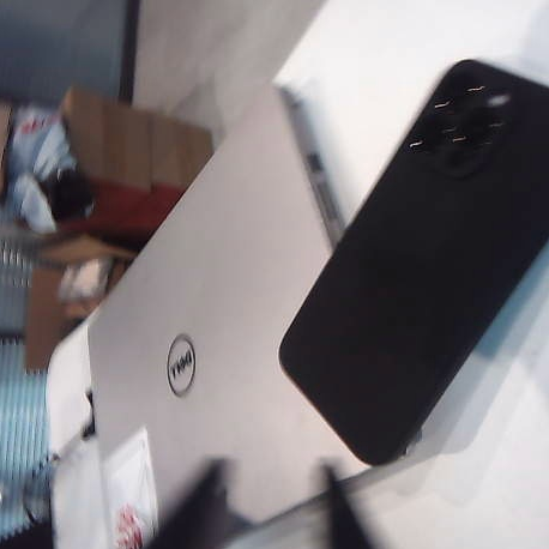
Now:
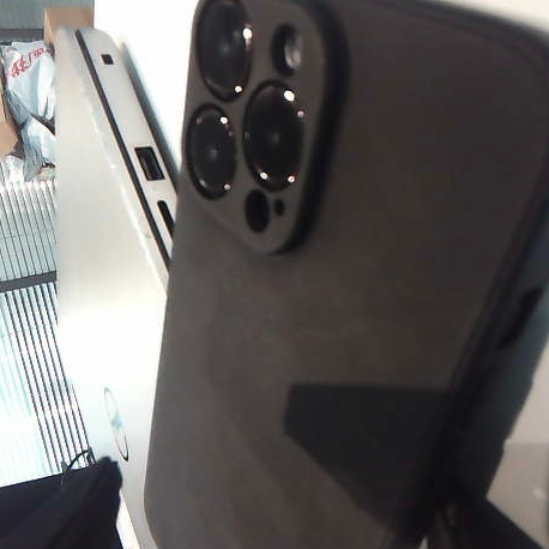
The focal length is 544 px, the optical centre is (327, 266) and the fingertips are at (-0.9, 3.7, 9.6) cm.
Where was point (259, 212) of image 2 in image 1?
[456, 160]
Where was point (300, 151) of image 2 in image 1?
[491, 134]
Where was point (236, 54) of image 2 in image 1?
[466, 96]
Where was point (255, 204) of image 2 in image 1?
[455, 156]
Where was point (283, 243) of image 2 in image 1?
[471, 170]
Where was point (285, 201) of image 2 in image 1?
[478, 154]
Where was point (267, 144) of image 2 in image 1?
[472, 131]
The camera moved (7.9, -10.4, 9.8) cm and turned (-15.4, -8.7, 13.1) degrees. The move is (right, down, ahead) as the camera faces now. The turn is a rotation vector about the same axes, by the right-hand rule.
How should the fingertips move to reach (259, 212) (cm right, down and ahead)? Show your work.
Same point in image 1: (456, 160)
Lens distortion: small
With the camera's turn undone = (456, 160) rotated by (15.4, 8.7, -13.1) degrees = (515, -56)
Disparity in y = -56 - 212 = -268 px
Pixels from centre = -56 - 266 = -322 px
Depth = (focal length * move down - pixels from centre * move ahead) / disparity = (544 * (-10.4) - (-322) * 9.8) / (-268) = (-5657.6 - (-3155.6)) / (-268) = -2502 / (-268) = 9.3 cm
Right of the camera = (x - centre x) * depth / focal length = (259 - 327) * 9.3 / 544 = -1.2 cm
Down from the camera = (y - centre y) * depth / focal length = (212 - 266) * 9.3 / 544 = -0.9 cm
From the fingertips = (right, down, depth) - fingertips = (-1.2, -0.9, 9.3) - (-0.9, 3.7, 9.6) = (-0.3, -4.6, -0.3) cm
Between the fingers? no
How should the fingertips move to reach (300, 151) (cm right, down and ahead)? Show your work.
Same point in image 1: (491, 134)
Lens distortion: small
With the camera's turn undone = (491, 134) rotated by (15.4, 8.7, -13.1) degrees = (553, -102)
Disparity in x = 553 - 300 = 253 px
Pixels from centre = 553 - 327 = 226 px
Depth = (focal length * move right - pixels from centre * move ahead) / disparity = (544 * 7.9 - 226 * 9.8) / 253 = (4297.6 - 2214.8) / 253 = 2082.8 / 253 = 8.2 cm
Right of the camera = (x - centre x) * depth / focal length = (300 - 327) * 8.2 / 544 = -0.4 cm
Down from the camera = (y - centre y) * depth / focal length = (151 - 266) * 8.2 / 544 = -1.7 cm
From the fingertips = (right, down, depth) - fingertips = (-0.4, -1.7, 8.2) - (-0.9, 3.7, 9.6) = (0.5, -5.4, -1.4) cm
Between the fingers? no
